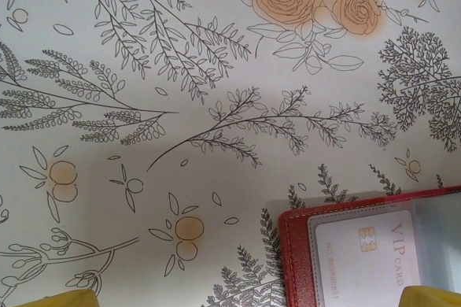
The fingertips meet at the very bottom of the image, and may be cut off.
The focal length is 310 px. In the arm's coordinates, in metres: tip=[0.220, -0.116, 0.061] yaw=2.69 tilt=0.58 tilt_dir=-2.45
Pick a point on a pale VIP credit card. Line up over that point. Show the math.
Pale VIP credit card: pixel (366, 253)
Going straight down, the gripper lands at: (222, 271)
Error right in the image ≈ 0.068 m
Error up in the image ≈ 0.005 m
Image right, in the arm's axes = (cos(yaw), sin(yaw)) = (cos(2.69), sin(2.69)) = (-0.900, 0.436)
Image up, in the arm's axes = (-sin(yaw), cos(yaw)) = (-0.436, -0.900)
Move = error right × image right + error up × image up = 0.068 × (-0.900, 0.436) + 0.005 × (-0.436, -0.900) = (-0.063, 0.025) m
New position = tip + move = (0.220, -0.116) + (-0.063, 0.025) = (0.157, -0.091) m
Length of the move = √((-0.063)² + 0.025²) = 0.068 m
Lined up before moving (within 0.02 m)? 0.068 ≥ 0.02, so no
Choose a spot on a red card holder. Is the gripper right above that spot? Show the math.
Red card holder: pixel (293, 222)
Going straight down, the gripper lands at: (222, 271)
Error right in the image ≈ 0.033 m
Error up in the image ≈ 0.022 m
Image right, in the arm's axes = (cos(yaw), sin(yaw)) = (cos(2.69), sin(2.69)) = (-0.900, 0.436)
Image up, in the arm's axes = (-sin(yaw), cos(yaw)) = (-0.436, -0.900)
Move = error right × image right + error up × image up = 0.033 × (-0.900, 0.436) + 0.022 × (-0.436, -0.900) = (-0.039, -0.005) m
New position = tip + move = (0.220, -0.116) + (-0.039, -0.005) = (0.181, -0.121) m
Length of the move = √((-0.039)² + (-0.005)²) = 0.039 m
Lined up (within 0.02 m)? 0.039 ≥ 0.02, so no
